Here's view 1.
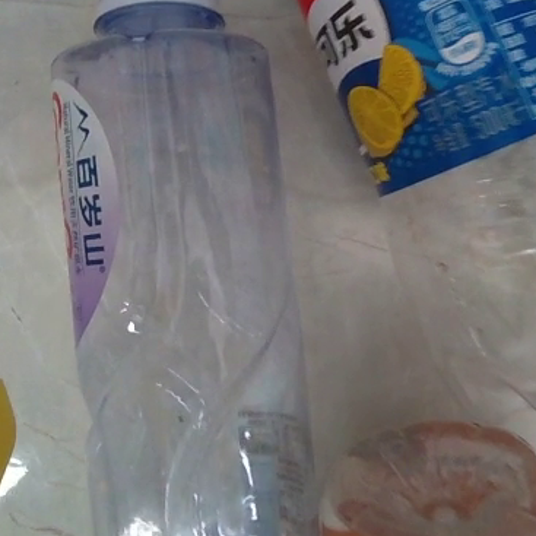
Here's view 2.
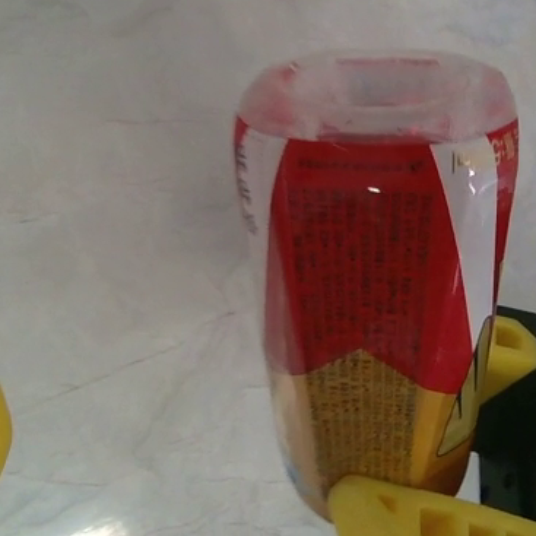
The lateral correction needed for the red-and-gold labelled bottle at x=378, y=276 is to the right.
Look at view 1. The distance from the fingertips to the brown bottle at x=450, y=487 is 6cm.
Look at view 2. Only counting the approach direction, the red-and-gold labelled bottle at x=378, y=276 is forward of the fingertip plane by 4cm.
